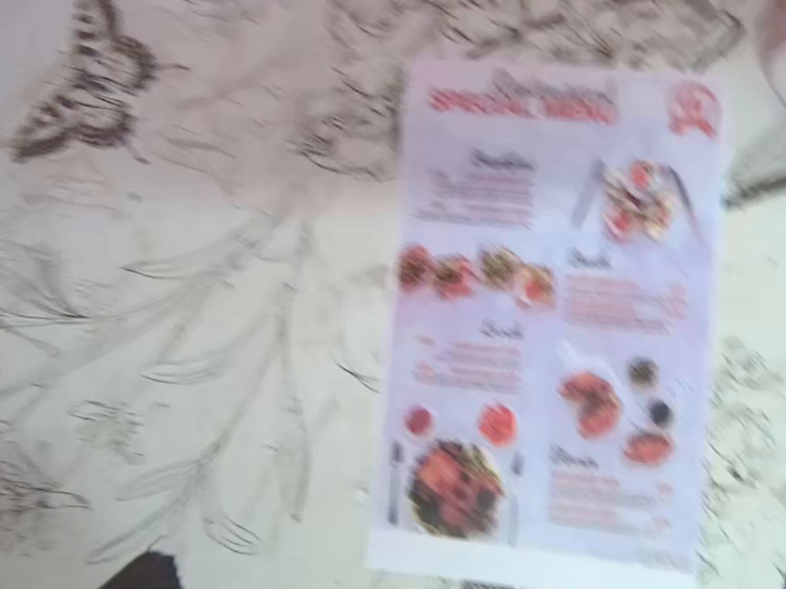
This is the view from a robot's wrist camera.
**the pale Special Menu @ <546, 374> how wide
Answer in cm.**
13.5cm

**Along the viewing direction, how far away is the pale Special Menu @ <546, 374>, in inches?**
10.3in

